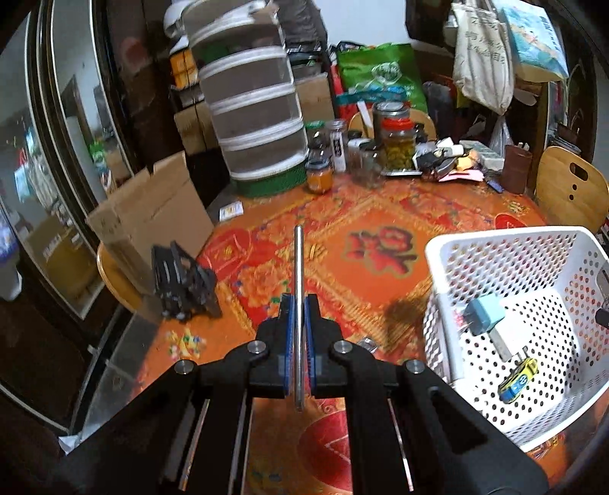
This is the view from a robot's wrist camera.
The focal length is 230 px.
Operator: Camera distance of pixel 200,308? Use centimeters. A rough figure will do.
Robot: 35 centimeters
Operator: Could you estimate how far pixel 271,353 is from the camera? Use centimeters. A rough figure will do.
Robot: 7 centimeters
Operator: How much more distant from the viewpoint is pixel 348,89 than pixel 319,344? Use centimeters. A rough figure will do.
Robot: 84 centimeters
